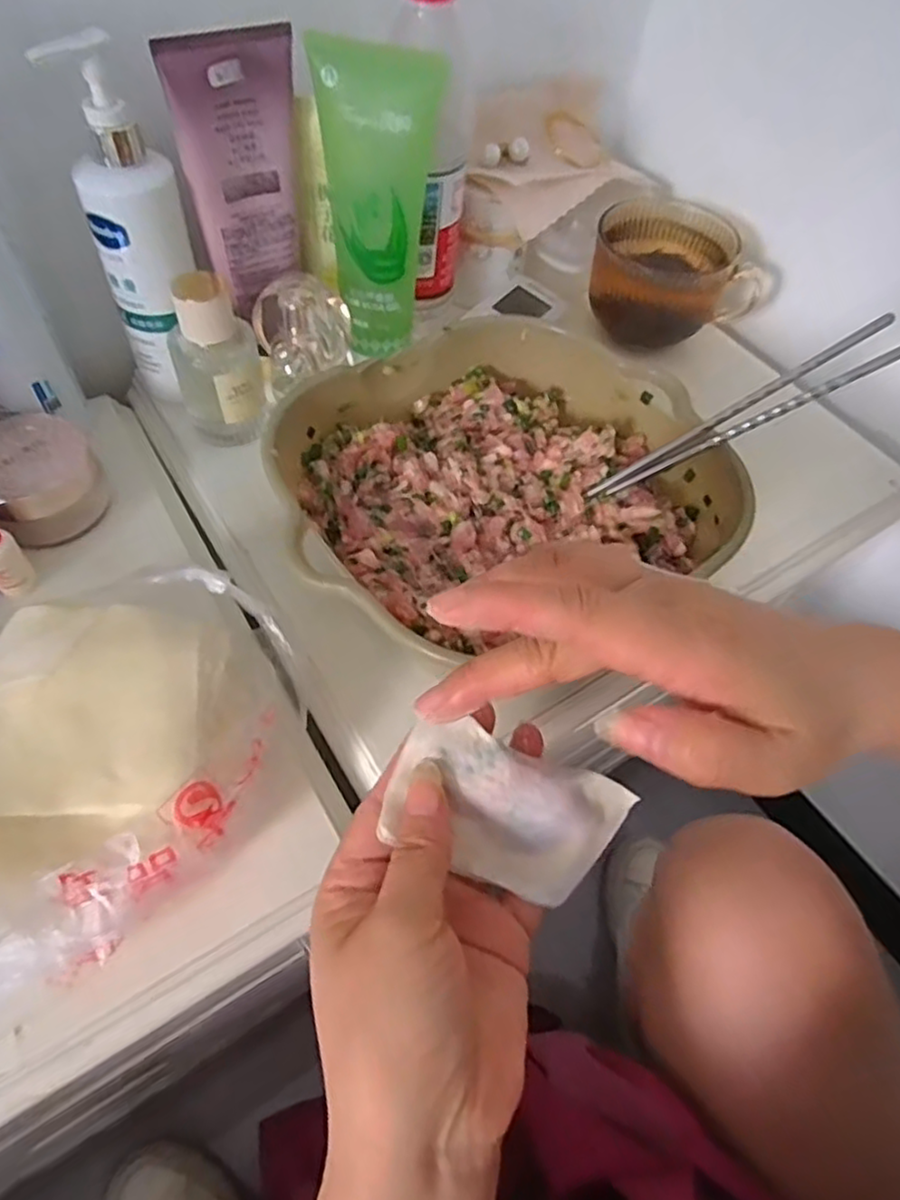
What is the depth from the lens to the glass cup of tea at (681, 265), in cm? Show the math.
Edge pixels: (589, 283), (773, 283)
True span across the view ≈ 14.2 cm
Apparent span = 773 - 589 = 184 px
Focal length ≈ 690 px
Depth = focal length * true span / apparent span = 690 * 14.2 / 184 = 53.2 cm
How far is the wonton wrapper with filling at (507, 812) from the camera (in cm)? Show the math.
Edge pixels: (395, 761), (603, 854)
True span across the view ≈ 8.4 cm
Apparent span = sqrt((603 - 395)^2 + (854 - 761)^2) = 228 px
Depth = focal length * true span / apparent span = 690 * 8.4 / 228 = 25.4 cm
